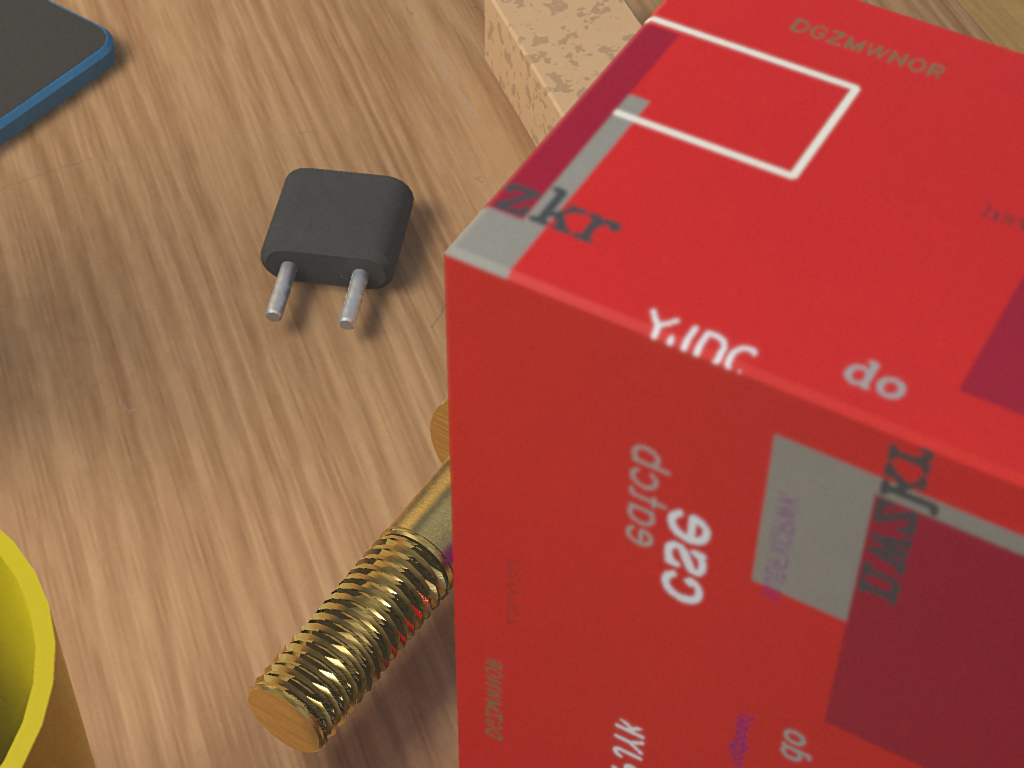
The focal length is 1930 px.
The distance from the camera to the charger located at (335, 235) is 50.2 cm.
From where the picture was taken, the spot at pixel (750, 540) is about 21.2 cm away.
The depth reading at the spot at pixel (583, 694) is 25.1 cm.
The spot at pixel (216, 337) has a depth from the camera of 49.7 cm.
